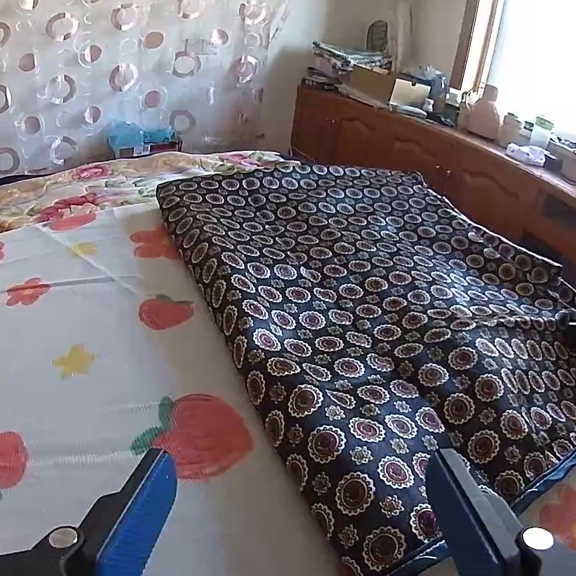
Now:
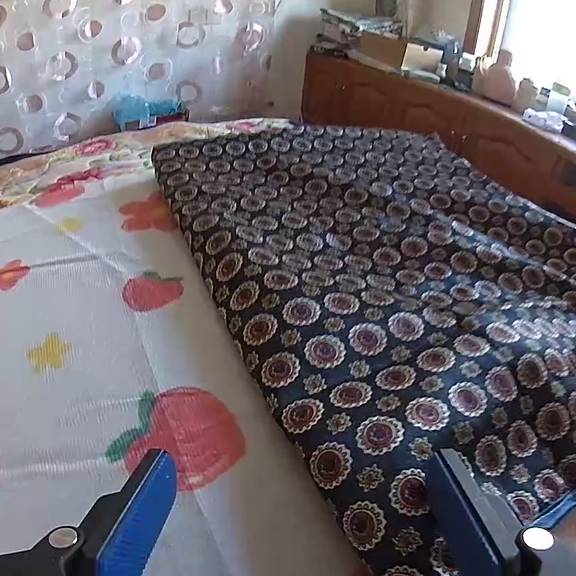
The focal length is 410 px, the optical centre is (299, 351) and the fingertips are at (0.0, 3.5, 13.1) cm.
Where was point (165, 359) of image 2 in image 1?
[181, 370]
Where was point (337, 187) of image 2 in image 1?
[315, 226]
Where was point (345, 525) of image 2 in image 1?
[332, 517]
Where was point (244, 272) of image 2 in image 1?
[228, 295]
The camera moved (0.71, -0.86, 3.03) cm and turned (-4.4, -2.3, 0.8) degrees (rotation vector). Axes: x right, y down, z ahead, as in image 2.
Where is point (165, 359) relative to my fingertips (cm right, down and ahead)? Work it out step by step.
Match in image 1: (181, 370)
Lens distortion: small
With the camera's turn undone = (181, 370) rotated by (4.4, 2.3, -0.8) degrees = (199, 340)
Shift in x = 199 - 165 = 34 px
Pixels from centre = 199 - 299 = -100 px
Depth = (focal length × move right - pixels from centre × move ahead) / shift = (410 × 0.71 - (-100) × 3.03) / 34 = (291.1 - (-303)) / 34 = 594.1 / 34 = 17.5 cm
Right of the camera ≈ -6.0 cm
Down from the camera ≈ 0.4 cm
Offset = (right, down, depth) - fingertips = (-6.0, 0.4, 17.5) - (0.0, 3.5, 13.1) = (-6.0, -3.1, 4.4) cm
Between the fingers? no
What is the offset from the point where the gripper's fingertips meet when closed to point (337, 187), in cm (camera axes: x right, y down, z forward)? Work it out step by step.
Match in image 1: (315, 226)
Lens distortion: small
With the camera's turn undone = (315, 226) rotated by (4.4, 2.3, -0.8) degrees = (330, 190)
Shift in x = 330 - 337 = -7 px, too small to triangulate
Depth ≈ 27.3 cm
Right of the camera ≈ 2.6 cm
Down from the camera ≈ -11.6 cm
Offset = (right, down, depth) - fingertips = (2.6, -11.6, 27.3) - (0.0, 3.5, 13.1) = (2.6, -15.1, 14.2) cm
Between the fingers? no
